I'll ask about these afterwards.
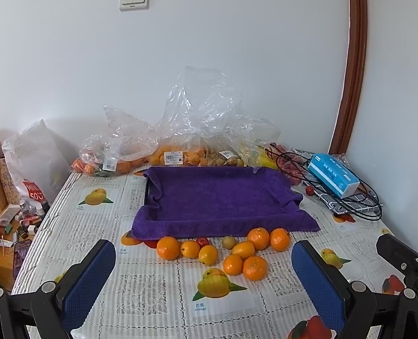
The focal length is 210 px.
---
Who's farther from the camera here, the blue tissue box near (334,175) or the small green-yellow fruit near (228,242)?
blue tissue box
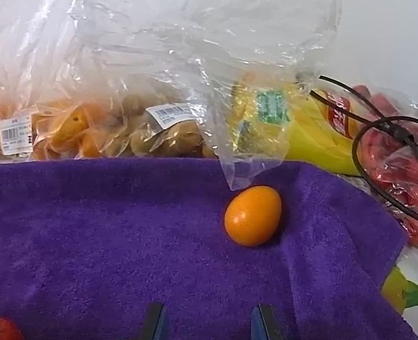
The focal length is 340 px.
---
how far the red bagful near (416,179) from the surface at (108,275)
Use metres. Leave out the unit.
0.226
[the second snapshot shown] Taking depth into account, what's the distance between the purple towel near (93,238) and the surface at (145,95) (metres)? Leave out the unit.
0.137
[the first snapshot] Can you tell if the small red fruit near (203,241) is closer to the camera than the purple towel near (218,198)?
yep
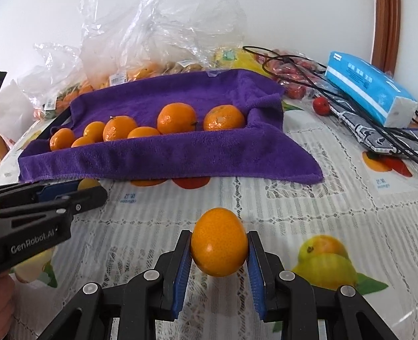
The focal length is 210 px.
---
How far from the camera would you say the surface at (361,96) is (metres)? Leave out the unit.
0.231
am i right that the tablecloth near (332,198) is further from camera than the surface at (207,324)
yep
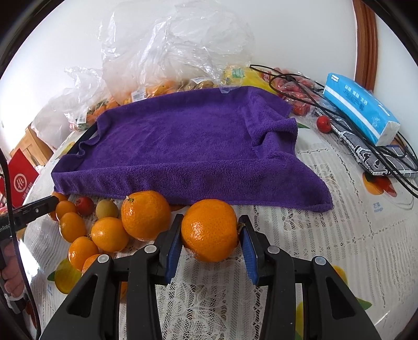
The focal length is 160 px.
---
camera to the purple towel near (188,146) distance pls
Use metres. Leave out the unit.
0.202
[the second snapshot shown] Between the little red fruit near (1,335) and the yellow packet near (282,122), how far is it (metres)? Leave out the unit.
0.238
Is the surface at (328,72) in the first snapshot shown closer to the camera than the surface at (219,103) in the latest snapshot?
nope
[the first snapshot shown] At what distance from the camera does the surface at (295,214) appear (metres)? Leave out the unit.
0.416
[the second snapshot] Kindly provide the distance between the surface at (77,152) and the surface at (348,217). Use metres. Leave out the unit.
0.230
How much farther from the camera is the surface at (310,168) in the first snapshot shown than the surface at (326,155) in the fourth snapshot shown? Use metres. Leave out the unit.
0.455
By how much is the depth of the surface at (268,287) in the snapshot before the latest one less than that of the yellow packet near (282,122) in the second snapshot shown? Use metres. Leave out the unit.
0.194
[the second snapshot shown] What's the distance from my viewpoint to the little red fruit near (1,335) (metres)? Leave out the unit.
0.128
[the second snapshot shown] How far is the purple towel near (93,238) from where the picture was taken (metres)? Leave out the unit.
0.211
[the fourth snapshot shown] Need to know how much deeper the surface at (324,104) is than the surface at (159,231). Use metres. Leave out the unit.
0.094
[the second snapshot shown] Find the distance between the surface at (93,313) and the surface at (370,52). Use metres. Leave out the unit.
0.382
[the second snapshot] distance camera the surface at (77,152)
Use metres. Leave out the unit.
0.289
